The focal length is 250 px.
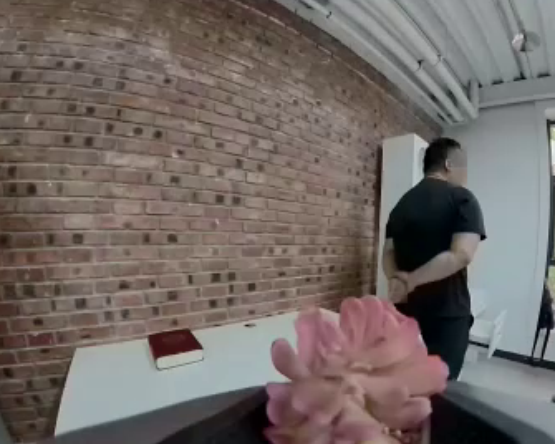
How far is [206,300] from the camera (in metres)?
1.12

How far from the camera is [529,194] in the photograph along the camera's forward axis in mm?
1679

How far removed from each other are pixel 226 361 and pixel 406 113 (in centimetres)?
237.4

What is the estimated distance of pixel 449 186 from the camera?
900 mm

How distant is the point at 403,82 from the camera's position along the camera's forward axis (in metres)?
1.91

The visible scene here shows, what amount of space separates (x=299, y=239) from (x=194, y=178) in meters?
0.62

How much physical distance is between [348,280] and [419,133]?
5.594ft

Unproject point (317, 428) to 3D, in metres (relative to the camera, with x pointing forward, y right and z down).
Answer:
(0.063, 0.009, 0.065)

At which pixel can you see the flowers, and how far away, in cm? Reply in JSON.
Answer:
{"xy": [353, 383], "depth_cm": 6.7}

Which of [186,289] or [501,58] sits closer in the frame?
[186,289]

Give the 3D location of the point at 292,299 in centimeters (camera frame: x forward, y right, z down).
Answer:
(136.1, 7.1, 42.6)

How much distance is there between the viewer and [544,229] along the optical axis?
4.974ft

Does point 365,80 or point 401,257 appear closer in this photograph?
point 401,257

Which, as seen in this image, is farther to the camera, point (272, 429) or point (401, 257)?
point (401, 257)

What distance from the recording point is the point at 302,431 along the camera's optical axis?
6.6 cm

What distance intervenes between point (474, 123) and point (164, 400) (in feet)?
11.11

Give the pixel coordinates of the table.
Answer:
(131,376)

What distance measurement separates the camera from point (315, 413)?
0.215ft

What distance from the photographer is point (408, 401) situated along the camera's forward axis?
5.9 cm
